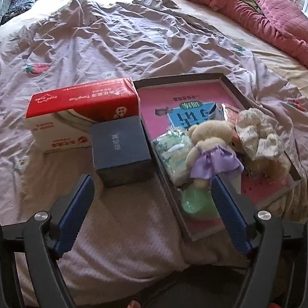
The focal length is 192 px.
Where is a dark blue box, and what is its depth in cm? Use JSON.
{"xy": [122, 149], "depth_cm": 24.3}
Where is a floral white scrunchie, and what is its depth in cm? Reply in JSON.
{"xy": [256, 134], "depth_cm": 25.4}
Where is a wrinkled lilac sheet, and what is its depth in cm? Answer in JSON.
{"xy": [109, 42], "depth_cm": 54.5}
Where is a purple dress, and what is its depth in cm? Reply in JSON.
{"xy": [211, 148], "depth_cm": 21.7}
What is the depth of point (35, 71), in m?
0.439
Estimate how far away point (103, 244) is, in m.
0.204
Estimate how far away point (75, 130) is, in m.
0.272
